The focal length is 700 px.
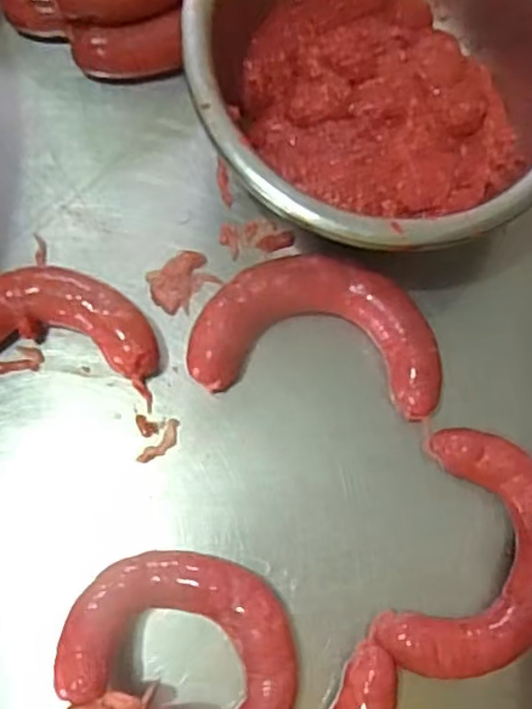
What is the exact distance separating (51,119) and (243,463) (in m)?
0.327

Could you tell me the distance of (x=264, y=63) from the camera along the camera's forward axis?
608 millimetres

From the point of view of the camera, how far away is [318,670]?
50.4 cm

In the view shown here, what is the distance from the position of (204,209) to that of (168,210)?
0.098 ft

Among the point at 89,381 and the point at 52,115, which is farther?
the point at 52,115

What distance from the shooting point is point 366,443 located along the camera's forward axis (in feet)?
1.848

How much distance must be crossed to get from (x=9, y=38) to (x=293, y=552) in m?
0.486

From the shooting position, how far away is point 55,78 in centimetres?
64.3

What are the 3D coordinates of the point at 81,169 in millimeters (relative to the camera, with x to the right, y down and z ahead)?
(-150, -146, 623)

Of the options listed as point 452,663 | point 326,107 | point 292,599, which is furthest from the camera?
point 326,107

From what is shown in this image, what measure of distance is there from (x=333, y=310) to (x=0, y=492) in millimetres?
295

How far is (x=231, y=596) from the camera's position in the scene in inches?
19.22

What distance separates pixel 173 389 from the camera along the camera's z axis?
0.565 metres

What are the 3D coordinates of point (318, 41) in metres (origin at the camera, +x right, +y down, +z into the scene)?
(0.043, -0.238, 0.601)

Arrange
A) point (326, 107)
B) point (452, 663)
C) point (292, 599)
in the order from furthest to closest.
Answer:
point (326, 107) > point (292, 599) > point (452, 663)

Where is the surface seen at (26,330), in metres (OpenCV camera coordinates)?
(-0.180, -0.014, 0.552)

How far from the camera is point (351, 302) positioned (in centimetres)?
55.3

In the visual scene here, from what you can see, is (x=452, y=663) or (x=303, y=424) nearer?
(x=452, y=663)

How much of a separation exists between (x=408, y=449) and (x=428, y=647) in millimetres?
159

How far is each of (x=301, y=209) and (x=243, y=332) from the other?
10.2 centimetres

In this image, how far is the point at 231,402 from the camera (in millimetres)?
568

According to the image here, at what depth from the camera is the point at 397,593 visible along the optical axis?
0.527 meters

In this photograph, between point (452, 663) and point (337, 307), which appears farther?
point (337, 307)
